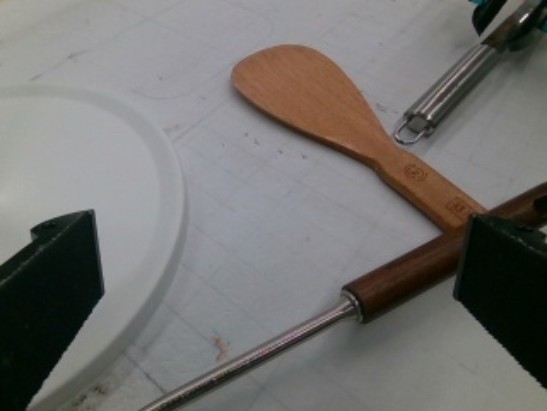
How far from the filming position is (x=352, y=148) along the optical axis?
0.731 ft

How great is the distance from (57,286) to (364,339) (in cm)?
12.9

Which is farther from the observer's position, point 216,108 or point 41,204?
point 216,108

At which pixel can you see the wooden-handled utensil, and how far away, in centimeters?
[428, 257], 16.4 centimeters

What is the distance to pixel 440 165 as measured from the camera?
0.753 ft

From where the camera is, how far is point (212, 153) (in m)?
0.221

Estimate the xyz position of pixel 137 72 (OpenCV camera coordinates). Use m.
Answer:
(-0.100, -0.098, 0.264)

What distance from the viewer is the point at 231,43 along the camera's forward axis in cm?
29.6

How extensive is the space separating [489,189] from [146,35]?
273mm

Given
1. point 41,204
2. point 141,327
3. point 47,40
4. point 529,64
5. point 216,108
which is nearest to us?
point 141,327

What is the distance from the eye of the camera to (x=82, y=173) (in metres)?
0.191

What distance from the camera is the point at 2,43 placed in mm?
276

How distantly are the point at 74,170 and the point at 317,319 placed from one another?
14.7 cm

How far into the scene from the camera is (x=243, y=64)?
0.869 ft

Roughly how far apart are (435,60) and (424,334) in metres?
0.222

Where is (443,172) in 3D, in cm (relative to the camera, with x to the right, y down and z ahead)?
(9.9, -2.0, 22.6)

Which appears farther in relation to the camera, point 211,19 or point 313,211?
point 211,19

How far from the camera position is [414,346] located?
163mm
